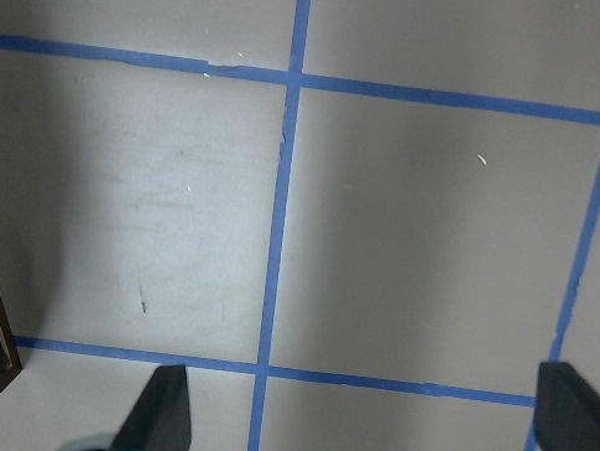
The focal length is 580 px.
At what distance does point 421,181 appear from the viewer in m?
0.43

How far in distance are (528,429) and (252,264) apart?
274 mm

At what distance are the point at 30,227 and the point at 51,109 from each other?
0.303ft

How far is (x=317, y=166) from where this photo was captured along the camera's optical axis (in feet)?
1.41

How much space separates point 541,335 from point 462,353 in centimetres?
6.5

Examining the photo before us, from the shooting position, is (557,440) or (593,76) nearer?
(557,440)

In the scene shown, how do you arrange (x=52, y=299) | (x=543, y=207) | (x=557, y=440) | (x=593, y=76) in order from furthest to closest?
(x=52, y=299) > (x=543, y=207) > (x=593, y=76) > (x=557, y=440)

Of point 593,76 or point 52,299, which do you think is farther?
point 52,299

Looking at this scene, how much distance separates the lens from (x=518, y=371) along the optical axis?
0.47 metres

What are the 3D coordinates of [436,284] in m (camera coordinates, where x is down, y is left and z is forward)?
(0.046, -0.107, 0.451)

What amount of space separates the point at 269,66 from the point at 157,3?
0.09m

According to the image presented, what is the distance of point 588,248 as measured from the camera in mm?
438

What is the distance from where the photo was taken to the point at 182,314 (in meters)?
0.47

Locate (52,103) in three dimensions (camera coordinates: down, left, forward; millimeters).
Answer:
(-88, 179, 426)

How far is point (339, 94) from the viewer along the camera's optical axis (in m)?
0.41

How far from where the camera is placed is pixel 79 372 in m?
0.48

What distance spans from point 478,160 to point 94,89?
0.28m

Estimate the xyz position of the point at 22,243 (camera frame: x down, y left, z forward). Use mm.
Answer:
(14, 214, 455)

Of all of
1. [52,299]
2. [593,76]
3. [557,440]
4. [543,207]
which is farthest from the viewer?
[52,299]

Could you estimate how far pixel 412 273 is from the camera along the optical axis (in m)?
0.45

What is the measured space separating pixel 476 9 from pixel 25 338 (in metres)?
0.43

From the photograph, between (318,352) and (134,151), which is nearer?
(134,151)

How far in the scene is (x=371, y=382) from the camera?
0.48 m
